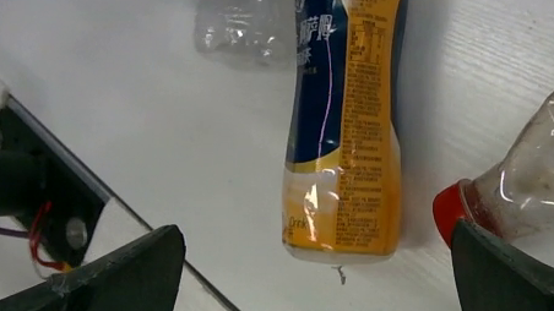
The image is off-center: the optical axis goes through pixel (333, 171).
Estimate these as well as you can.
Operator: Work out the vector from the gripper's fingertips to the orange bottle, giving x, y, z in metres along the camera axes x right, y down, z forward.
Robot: (0.012, -0.063, 0.092)
